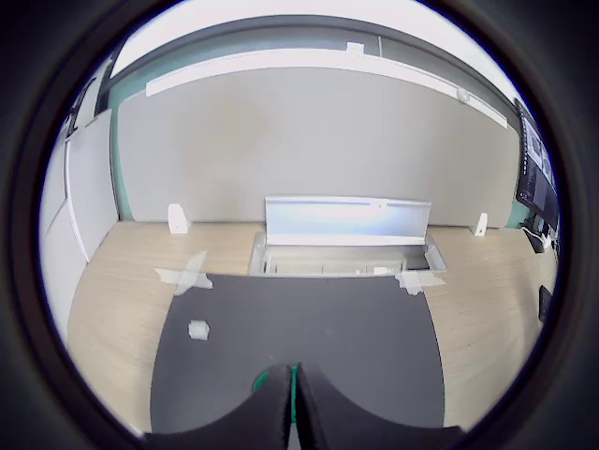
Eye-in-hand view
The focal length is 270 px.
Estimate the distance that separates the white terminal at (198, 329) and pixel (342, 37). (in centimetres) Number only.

51.3

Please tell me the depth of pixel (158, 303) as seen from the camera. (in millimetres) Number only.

344

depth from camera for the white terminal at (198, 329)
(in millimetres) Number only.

311

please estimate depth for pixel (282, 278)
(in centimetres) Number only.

40.2

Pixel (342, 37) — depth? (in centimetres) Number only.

30.9

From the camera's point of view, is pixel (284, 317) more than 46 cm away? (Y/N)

N

